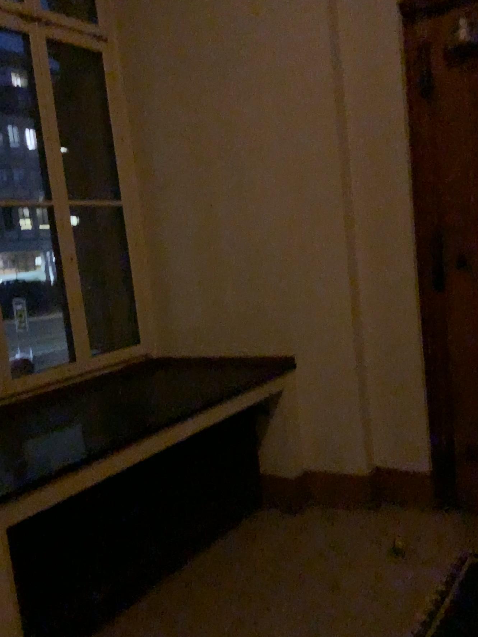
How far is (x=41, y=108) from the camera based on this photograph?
331 centimetres

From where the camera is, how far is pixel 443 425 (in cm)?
342

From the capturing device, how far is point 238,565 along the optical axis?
9.71ft

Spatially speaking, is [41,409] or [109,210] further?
[109,210]

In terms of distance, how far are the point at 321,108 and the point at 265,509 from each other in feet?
7.93

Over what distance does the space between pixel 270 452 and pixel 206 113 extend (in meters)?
2.16

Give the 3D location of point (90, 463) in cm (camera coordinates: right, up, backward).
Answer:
(-59, -58, -227)

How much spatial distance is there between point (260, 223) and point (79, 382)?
1467mm

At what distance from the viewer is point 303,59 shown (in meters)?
3.25

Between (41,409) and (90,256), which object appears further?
(90,256)

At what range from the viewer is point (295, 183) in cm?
338

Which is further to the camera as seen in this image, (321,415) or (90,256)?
(90,256)

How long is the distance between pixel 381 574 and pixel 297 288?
1.62 meters

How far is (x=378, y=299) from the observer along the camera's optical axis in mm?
3412

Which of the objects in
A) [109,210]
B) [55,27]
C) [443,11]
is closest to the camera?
[443,11]

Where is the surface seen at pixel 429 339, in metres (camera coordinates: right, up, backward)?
(1.11, -0.12, -3.33)

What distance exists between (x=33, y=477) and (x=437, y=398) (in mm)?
2327

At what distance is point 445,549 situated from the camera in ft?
9.58

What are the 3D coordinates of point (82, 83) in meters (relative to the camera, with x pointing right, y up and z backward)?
(-1.11, 1.66, -4.03)

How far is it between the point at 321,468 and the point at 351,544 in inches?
23.3

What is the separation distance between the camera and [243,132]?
3.48 metres

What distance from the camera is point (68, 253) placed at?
3.23m

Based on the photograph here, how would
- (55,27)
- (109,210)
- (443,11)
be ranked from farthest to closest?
1. (109,210)
2. (55,27)
3. (443,11)
